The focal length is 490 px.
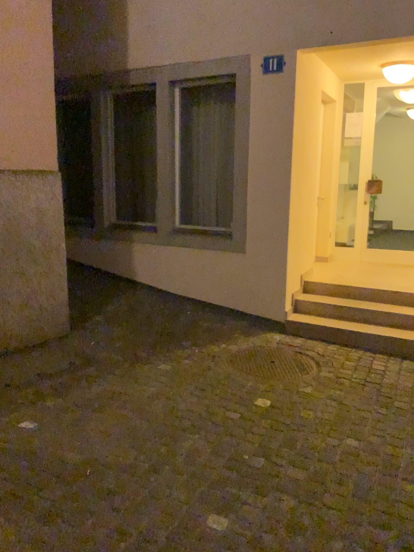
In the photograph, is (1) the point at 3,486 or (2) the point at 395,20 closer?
(1) the point at 3,486

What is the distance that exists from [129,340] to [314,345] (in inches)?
63.2

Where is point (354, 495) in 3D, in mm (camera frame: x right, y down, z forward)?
(681, 1017, 2320)

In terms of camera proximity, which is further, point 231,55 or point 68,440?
point 231,55

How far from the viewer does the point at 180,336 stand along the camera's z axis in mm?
4389

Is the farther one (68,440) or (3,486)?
(68,440)

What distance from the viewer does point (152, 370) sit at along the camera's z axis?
3610 millimetres

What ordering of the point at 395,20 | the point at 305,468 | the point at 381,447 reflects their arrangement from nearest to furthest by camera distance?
the point at 305,468 → the point at 381,447 → the point at 395,20

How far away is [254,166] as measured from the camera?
4.74 m

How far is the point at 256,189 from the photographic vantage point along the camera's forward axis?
477 cm

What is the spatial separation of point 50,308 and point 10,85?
180cm

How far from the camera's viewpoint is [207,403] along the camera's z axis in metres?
3.13

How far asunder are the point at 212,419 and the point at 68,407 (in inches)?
33.8

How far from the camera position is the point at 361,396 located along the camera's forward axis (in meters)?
3.37

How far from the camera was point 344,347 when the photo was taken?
4294 millimetres

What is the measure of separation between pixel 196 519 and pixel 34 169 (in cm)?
291

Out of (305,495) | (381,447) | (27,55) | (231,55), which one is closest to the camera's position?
(305,495)

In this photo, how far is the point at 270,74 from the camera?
4493 millimetres

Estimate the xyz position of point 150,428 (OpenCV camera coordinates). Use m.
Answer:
(-0.32, 0.85, 2.76)

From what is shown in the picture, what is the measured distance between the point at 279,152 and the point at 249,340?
1754mm

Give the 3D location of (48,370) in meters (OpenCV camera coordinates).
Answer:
(-1.13, 0.67, 3.50)

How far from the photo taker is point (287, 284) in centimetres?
487

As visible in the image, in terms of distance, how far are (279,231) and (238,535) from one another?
3.12 m
